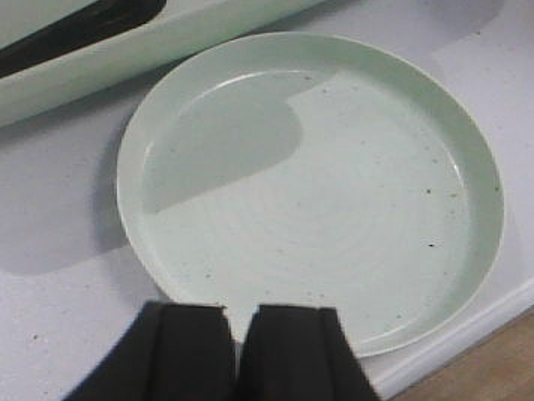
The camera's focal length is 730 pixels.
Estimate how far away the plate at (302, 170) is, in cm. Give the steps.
Actual size ~ 18.3 cm
Edge pixels: (117, 167), (502, 215)
Apparent size = sqrt((502 - 117)**2 + (215 - 167)**2) = 388 px
Distance = focal length * actual size / apparent size = 730 * 18.3 / 388 = 34.4 cm
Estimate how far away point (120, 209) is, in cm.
32.9
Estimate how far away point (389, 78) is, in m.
0.40
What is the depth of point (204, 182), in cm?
36.2
